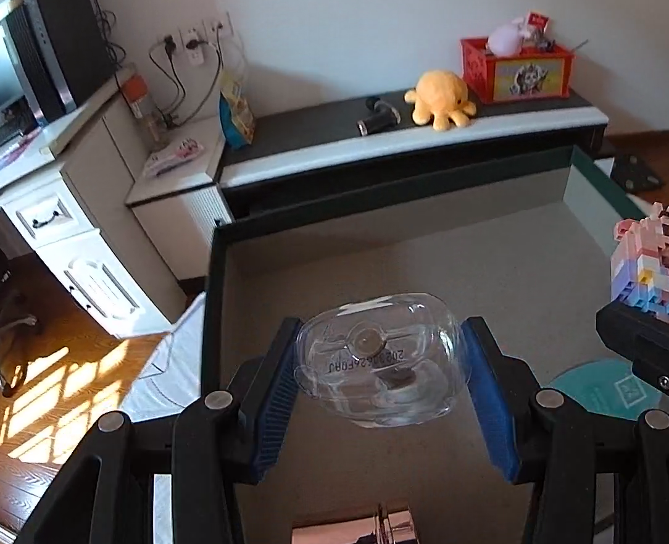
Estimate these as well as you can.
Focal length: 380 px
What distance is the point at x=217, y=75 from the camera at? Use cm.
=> 106.9 cm
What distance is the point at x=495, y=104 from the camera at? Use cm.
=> 99.9 cm
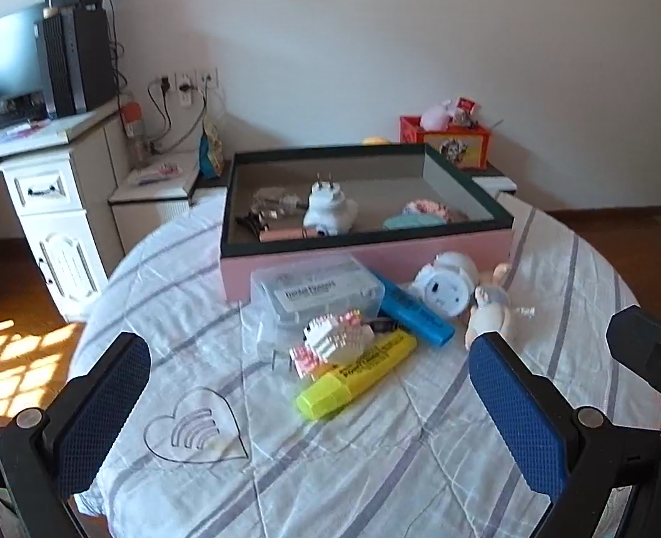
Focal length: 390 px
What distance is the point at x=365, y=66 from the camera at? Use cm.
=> 135.7 cm
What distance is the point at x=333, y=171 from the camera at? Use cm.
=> 53.0 cm
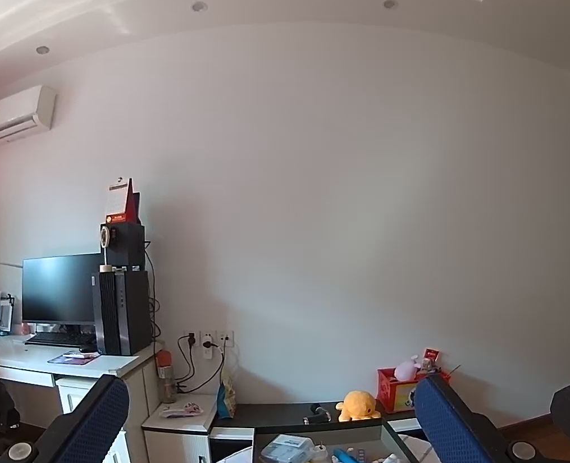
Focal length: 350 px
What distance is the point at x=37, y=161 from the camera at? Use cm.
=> 177.3 cm
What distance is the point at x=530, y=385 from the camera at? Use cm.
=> 161.8 cm
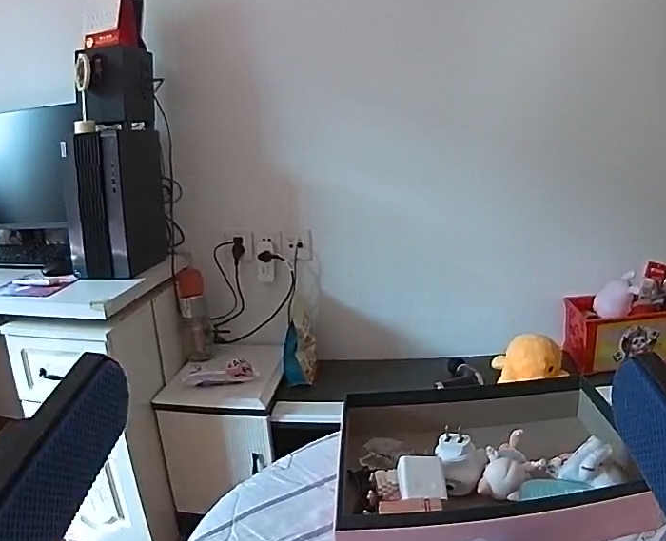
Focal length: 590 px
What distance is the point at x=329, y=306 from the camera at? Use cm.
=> 170.6 cm
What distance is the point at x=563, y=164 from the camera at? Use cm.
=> 155.8 cm
